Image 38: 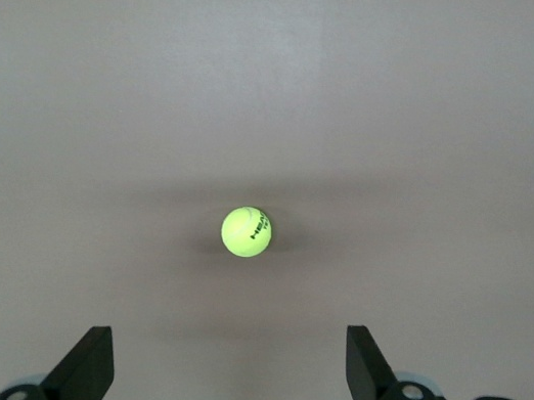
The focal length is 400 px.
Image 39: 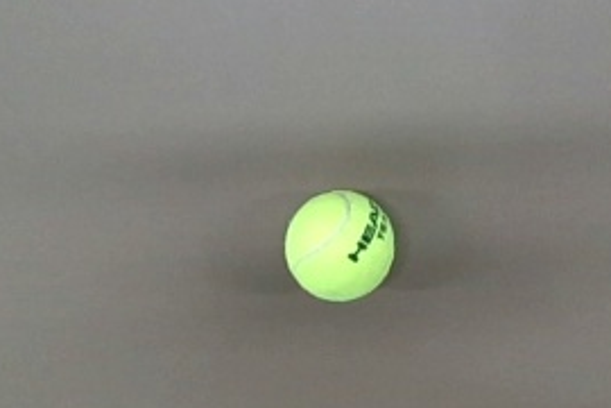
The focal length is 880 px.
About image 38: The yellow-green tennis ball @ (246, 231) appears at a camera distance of 47.9 centimeters.
